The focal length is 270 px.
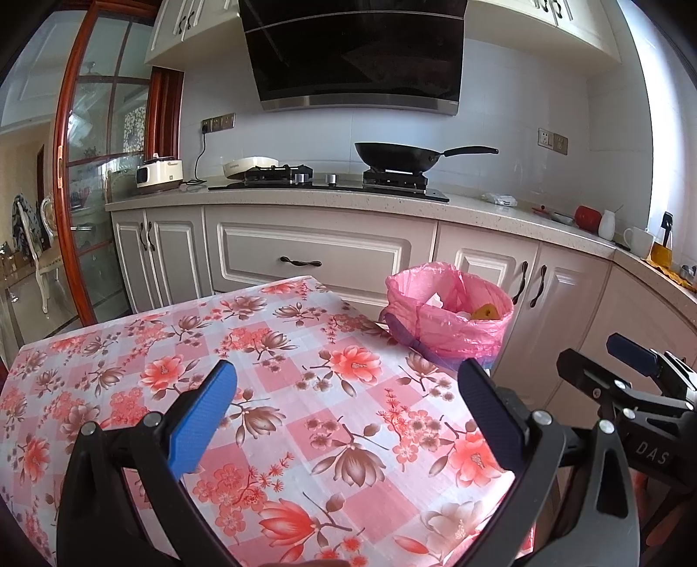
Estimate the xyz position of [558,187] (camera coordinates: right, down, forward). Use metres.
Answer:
(1.018, -0.476, 0.928)

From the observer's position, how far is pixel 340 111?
42.11 inches

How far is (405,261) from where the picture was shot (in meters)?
0.71

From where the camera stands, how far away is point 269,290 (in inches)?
22.89

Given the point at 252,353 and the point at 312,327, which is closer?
the point at 252,353

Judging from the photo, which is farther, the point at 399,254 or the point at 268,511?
the point at 399,254

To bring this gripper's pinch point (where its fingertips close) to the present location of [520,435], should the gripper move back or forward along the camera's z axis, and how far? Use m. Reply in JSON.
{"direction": "back", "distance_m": 0.070}

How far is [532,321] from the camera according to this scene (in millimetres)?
671

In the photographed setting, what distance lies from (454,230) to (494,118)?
775mm

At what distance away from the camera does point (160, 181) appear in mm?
1092

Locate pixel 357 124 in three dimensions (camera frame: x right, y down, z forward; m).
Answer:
(0.048, -0.746, 1.078)

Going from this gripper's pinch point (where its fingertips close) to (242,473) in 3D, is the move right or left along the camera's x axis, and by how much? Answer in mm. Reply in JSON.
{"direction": "left", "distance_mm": 106}

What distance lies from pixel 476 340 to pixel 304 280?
0.42m

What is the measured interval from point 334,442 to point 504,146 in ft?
4.20

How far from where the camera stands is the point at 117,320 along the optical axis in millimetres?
411

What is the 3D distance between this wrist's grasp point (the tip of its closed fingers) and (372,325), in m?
0.35

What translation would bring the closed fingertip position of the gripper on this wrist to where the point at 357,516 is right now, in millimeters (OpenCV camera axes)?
(10, 177, 50)

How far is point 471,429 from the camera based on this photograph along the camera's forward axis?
0.890 ft

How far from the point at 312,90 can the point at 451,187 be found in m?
0.77

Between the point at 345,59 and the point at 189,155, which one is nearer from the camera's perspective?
the point at 345,59

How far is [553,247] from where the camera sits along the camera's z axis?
0.57m

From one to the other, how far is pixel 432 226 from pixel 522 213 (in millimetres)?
383

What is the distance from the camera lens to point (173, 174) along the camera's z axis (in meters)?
1.15

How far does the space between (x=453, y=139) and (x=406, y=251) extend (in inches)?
28.09

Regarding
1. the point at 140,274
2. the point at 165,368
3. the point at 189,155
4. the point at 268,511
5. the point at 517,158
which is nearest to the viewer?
the point at 268,511

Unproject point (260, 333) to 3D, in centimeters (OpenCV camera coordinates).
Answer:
(-14.7, 7.8, 43.6)

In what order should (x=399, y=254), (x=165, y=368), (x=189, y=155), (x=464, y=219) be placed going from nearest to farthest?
(x=165, y=368), (x=464, y=219), (x=399, y=254), (x=189, y=155)
